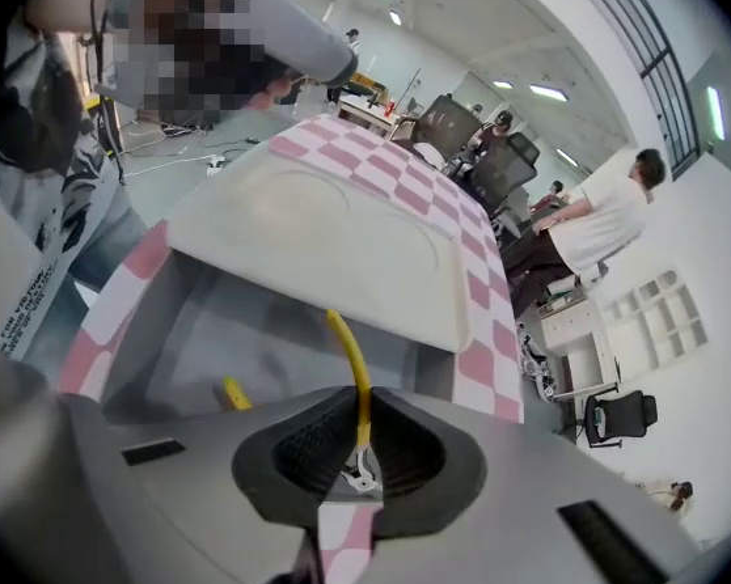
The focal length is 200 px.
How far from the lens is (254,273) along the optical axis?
12.1 cm

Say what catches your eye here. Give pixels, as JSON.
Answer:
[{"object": "scissors", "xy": [354, 356]}]

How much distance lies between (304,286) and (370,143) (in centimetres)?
49.3

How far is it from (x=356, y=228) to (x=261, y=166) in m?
0.111

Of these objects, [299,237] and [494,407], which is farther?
[494,407]

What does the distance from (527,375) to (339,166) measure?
2.092 m

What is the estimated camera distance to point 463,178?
1.719 metres

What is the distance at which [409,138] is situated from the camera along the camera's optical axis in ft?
5.346

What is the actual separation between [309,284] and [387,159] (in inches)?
17.52

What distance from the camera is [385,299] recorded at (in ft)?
0.504

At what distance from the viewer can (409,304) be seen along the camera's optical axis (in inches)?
6.34

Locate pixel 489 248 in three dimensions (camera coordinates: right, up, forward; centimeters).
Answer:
(31.8, 11.3, 45.7)

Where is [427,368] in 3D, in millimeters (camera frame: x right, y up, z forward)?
(64, -80, 194)

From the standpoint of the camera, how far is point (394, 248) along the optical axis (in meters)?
0.182

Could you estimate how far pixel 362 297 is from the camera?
0.146 metres

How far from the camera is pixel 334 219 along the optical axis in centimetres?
16.8

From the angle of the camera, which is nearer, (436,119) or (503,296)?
(503,296)

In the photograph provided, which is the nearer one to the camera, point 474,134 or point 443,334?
point 443,334
